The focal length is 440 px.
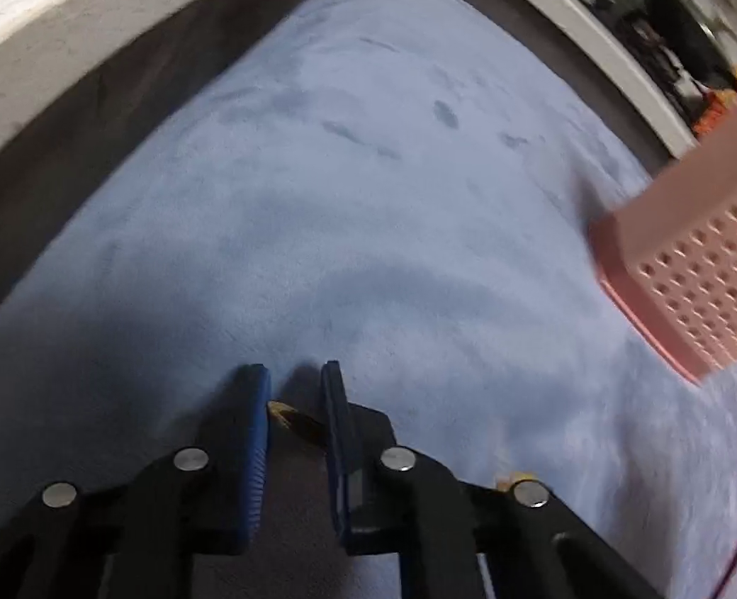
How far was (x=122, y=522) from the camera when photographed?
6.1 cm

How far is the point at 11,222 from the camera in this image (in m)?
0.116

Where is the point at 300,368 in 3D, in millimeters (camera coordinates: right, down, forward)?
(-20, 21, 126)

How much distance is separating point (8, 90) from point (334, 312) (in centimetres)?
12.1

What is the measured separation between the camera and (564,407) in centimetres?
18.3

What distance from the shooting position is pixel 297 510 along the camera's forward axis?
0.358ft

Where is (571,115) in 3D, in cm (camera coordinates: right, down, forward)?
(19.7, -16.3, 35.1)

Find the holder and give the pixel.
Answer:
[713, 256]

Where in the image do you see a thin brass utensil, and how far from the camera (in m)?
(298, 423), 0.117 m

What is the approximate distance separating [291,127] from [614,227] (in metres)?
0.221

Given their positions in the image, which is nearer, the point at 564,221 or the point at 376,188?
the point at 376,188

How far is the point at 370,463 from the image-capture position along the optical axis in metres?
0.084

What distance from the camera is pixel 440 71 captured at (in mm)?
246

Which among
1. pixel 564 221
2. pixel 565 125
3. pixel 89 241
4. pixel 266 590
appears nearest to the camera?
pixel 266 590

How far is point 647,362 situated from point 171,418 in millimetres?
278

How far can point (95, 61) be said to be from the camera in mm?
110

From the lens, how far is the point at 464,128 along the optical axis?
0.227m

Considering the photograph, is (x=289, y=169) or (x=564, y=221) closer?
(x=289, y=169)

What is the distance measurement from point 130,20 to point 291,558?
0.182 meters
